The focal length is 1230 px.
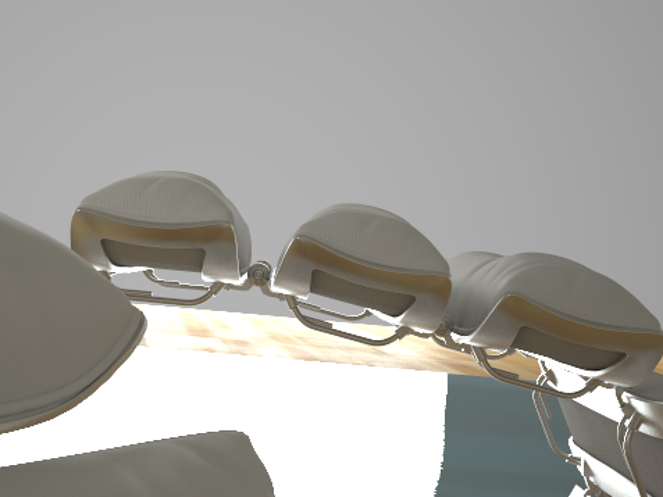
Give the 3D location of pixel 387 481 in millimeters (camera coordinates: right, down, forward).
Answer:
(93, 398, 2145)

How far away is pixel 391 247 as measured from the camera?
3.05ft

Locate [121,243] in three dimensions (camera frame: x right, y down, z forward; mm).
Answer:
(-160, -4, 932)

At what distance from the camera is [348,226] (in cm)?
93

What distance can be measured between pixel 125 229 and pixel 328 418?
200cm

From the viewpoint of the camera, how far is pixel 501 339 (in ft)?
3.15

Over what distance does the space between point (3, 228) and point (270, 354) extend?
393 cm

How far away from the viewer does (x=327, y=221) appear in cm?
94

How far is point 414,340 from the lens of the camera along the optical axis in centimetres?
599

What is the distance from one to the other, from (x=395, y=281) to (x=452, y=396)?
2761 mm

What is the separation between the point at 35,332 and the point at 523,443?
2396 millimetres

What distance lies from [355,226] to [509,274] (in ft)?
0.43

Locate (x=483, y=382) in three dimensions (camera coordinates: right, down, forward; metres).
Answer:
(0.50, 0.44, 4.17)

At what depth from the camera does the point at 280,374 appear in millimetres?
3762

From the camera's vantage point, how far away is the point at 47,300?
19.9 inches

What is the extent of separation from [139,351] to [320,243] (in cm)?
318

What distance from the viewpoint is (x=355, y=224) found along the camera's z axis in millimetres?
938

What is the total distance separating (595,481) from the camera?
1.32 meters
